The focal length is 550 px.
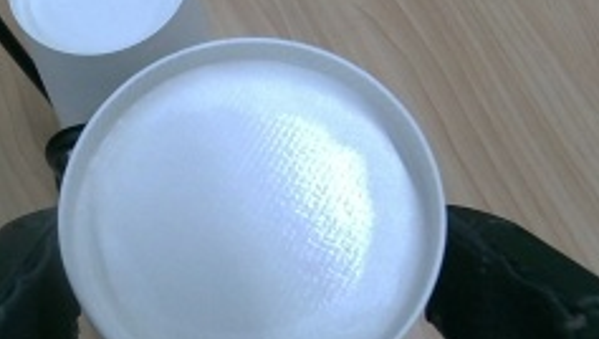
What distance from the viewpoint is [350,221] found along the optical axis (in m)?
0.084

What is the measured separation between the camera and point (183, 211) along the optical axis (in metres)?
0.081

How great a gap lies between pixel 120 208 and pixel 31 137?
247mm

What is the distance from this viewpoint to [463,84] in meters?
0.329

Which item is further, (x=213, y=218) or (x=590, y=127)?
(x=590, y=127)

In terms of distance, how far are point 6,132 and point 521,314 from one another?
0.293 m

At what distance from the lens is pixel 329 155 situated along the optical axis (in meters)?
0.088

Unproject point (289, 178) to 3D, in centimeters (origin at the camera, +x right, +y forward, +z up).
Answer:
(-0.2, 8.5, -0.1)

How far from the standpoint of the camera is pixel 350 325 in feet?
0.256

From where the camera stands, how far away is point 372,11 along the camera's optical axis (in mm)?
343

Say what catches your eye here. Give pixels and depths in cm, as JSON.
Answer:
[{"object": "top cup", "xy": [248, 223], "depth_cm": 8.2}]

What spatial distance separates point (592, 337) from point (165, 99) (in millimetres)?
66

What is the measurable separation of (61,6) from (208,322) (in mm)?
119

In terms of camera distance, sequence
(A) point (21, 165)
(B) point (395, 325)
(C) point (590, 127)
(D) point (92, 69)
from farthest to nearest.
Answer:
(C) point (590, 127) > (A) point (21, 165) > (D) point (92, 69) > (B) point (395, 325)

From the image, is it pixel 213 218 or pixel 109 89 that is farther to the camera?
pixel 109 89

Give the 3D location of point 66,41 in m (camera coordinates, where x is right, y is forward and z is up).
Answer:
(-0.065, 0.149, 0.036)

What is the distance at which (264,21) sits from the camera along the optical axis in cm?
33.5

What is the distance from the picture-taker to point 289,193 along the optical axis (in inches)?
3.33
